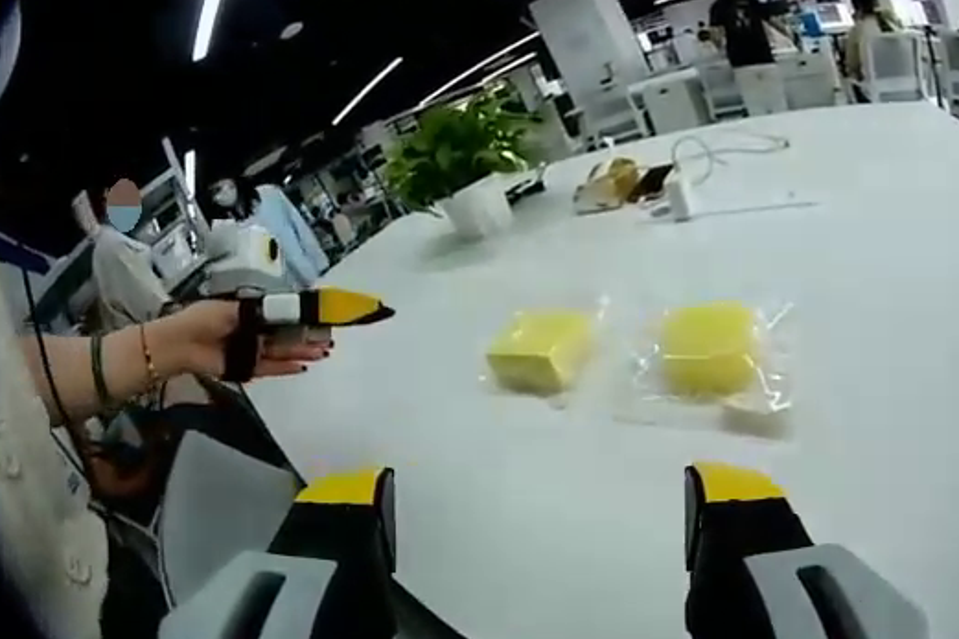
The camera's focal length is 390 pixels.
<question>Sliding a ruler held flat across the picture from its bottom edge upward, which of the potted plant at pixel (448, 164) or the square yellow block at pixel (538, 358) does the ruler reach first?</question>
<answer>the square yellow block</answer>
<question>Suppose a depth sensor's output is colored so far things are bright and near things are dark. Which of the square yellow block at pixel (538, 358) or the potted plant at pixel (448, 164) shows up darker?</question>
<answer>the square yellow block</answer>
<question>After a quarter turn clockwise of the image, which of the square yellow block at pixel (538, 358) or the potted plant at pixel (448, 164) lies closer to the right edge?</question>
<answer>the potted plant</answer>
